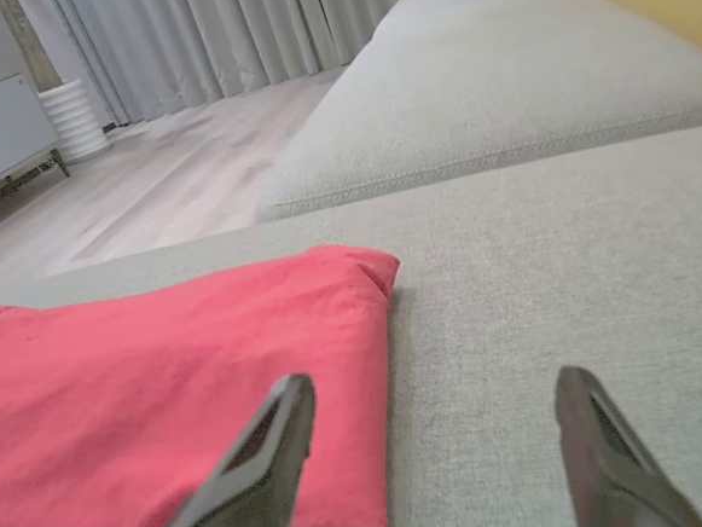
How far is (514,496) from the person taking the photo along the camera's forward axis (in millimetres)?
169

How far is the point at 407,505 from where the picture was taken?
179 millimetres

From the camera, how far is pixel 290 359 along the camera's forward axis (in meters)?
0.212

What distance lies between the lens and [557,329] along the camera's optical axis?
22.5 centimetres

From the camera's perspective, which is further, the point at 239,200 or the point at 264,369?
the point at 239,200

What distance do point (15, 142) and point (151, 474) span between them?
3047mm

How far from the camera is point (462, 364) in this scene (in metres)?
0.225

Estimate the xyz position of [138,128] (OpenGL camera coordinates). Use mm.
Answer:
(-1258, 791, -3881)

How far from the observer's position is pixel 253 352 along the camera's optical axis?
21.9cm

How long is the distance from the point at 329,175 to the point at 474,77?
0.224 m

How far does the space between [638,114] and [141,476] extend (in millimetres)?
534

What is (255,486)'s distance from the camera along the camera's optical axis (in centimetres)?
8.0

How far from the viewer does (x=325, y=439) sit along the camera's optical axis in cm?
18.3

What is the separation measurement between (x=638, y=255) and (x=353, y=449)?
0.516ft

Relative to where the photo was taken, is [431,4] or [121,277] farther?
[431,4]

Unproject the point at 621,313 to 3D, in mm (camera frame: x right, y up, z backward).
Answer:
(105, -19, -221)

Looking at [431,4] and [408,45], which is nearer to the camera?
[408,45]

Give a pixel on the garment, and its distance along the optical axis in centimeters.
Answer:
(134, 391), 22.3 centimeters
